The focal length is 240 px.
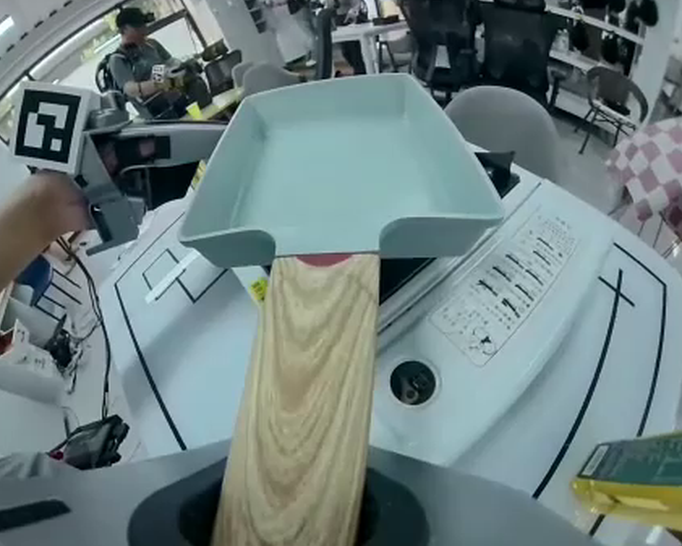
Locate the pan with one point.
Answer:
(349, 167)

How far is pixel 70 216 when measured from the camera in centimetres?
13.0

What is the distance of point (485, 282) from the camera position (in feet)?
0.48

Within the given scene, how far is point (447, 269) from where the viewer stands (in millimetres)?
156

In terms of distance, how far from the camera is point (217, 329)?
0.26 meters

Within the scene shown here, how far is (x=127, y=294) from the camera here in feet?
1.08

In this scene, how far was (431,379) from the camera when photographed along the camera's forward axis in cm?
12.1

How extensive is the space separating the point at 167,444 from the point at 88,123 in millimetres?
320

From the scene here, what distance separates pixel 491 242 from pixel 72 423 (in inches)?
92.18

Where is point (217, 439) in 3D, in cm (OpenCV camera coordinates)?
(-11.4, 16.1, 18.2)

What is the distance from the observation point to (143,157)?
0.502ft

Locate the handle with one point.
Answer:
(294, 386)

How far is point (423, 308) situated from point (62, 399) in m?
2.56

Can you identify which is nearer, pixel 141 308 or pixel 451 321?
pixel 451 321

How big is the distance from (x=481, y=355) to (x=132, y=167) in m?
0.28

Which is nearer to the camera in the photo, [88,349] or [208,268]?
[208,268]

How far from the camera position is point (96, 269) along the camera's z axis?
1.79 m

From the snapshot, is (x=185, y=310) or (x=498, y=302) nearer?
(x=498, y=302)

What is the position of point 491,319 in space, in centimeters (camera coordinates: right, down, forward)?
(8.7, 2.4, 13.3)
